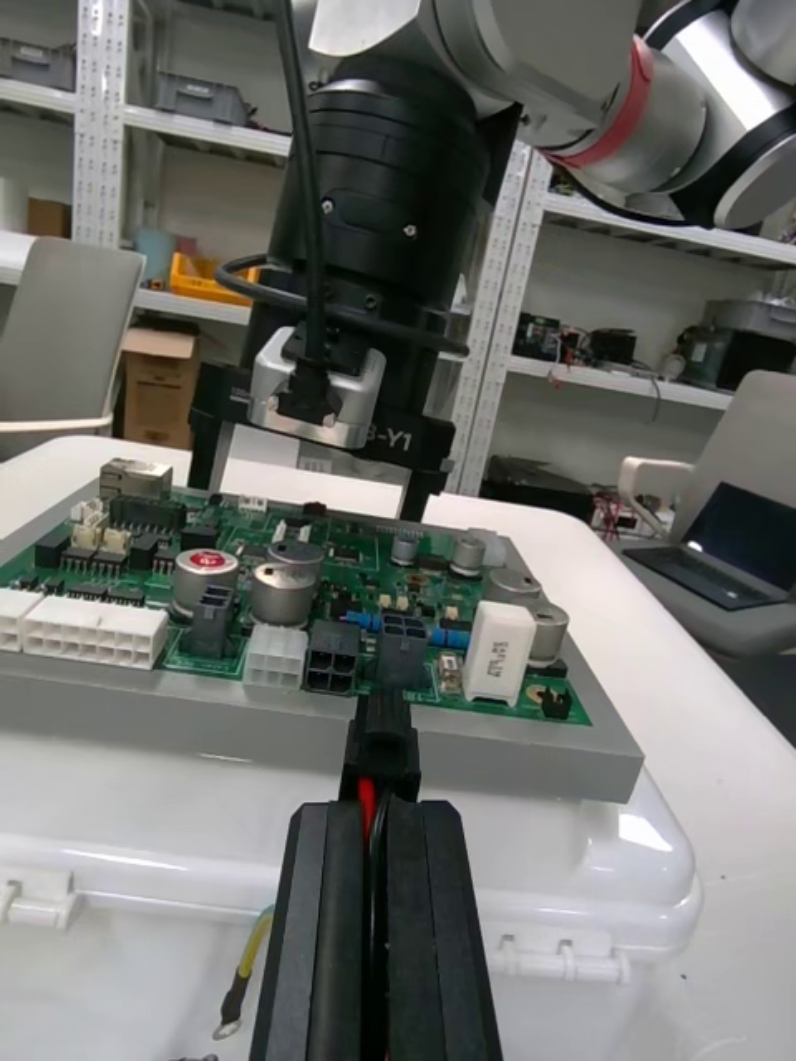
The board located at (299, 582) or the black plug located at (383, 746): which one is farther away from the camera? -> the board
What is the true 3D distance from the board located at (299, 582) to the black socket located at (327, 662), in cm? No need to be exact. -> 3 centimetres
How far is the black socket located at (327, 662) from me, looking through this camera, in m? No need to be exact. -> 0.16 metres
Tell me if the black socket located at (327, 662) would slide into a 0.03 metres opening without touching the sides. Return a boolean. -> true
